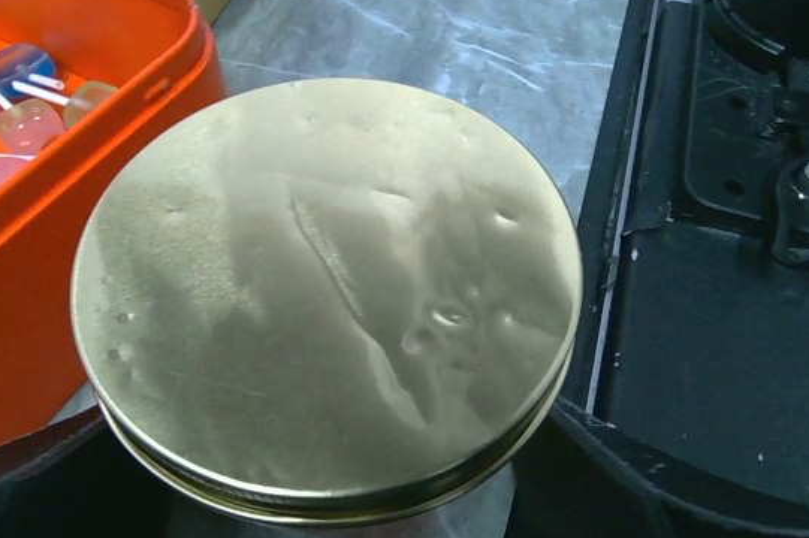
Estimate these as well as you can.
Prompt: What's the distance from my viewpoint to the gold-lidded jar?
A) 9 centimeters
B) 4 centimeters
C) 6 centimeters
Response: A

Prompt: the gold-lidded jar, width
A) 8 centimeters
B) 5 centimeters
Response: A

